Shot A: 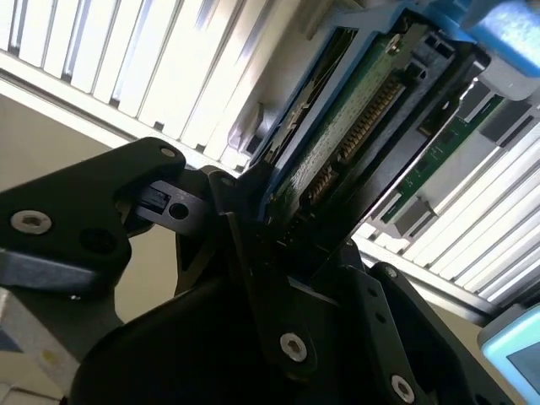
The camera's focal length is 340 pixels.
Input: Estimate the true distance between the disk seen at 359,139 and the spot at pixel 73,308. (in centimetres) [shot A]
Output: Roughly 9 centimetres.
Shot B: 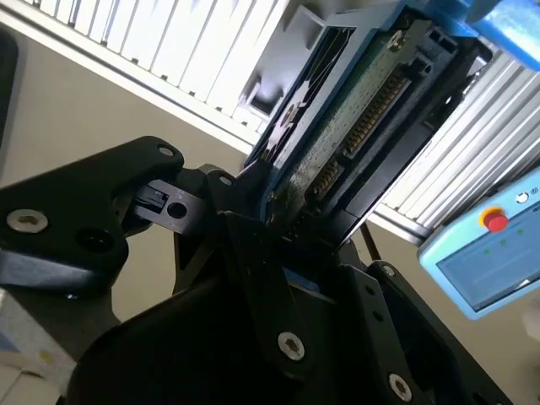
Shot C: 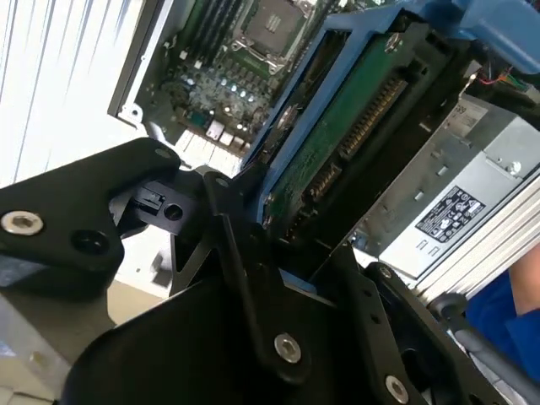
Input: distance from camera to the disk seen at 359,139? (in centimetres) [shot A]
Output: Roughly 10 centimetres.
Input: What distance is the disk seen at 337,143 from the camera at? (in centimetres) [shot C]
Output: Roughly 10 centimetres.
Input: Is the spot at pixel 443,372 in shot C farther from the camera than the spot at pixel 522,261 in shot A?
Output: No.
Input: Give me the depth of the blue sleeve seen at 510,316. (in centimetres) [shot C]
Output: Roughly 85 centimetres.
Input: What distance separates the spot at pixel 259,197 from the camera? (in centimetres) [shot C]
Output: Roughly 14 centimetres.
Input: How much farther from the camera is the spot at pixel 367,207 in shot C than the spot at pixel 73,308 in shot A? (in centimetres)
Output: 4 centimetres.
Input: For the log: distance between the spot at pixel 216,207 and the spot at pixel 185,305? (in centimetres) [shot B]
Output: Roughly 4 centimetres.
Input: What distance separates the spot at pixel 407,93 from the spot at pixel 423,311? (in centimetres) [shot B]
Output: Roughly 7 centimetres.
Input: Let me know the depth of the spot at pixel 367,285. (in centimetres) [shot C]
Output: Roughly 10 centimetres.
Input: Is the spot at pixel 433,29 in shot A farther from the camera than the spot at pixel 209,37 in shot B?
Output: No.
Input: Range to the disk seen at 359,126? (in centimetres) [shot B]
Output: Roughly 10 centimetres.
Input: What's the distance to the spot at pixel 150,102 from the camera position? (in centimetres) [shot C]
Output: Roughly 38 centimetres.
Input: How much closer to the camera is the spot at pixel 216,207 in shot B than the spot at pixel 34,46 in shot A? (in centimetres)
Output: 16 centimetres.
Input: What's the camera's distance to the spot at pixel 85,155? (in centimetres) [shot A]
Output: Roughly 31 centimetres.
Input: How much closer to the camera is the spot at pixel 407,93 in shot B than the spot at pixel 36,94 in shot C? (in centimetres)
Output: 38 centimetres.
